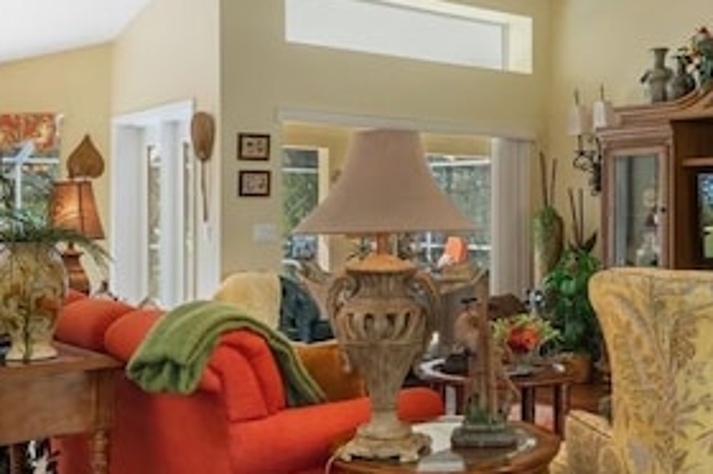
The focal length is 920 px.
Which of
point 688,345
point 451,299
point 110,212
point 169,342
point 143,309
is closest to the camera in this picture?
point 688,345

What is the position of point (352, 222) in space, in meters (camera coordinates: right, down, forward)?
(0.00, -0.04, 2.40)

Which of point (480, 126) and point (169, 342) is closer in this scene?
point (169, 342)

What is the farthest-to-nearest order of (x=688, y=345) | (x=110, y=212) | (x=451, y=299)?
(x=110, y=212) → (x=451, y=299) → (x=688, y=345)

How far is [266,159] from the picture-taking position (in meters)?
5.95

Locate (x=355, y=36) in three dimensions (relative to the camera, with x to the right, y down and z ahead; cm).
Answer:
(1, -143, 661)

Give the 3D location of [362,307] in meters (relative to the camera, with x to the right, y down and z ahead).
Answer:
(0.02, 0.18, 2.39)

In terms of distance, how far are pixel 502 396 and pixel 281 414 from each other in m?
0.66

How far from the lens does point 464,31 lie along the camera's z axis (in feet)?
23.6

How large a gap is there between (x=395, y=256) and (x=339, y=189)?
0.76 ft

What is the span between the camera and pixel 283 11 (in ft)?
19.8

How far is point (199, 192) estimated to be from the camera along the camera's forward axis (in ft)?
19.8

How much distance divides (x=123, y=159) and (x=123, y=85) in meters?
0.56

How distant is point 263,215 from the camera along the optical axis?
19.4ft

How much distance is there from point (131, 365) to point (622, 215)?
14.2ft

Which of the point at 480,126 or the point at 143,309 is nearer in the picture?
the point at 143,309

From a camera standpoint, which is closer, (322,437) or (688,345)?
(688,345)

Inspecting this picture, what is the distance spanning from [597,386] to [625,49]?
252cm

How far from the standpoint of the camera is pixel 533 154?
7390mm

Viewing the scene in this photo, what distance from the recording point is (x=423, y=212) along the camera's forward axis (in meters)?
2.41

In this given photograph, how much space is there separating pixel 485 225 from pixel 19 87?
12.6ft

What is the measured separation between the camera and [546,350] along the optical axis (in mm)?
6089

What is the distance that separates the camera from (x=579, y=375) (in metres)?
4.18
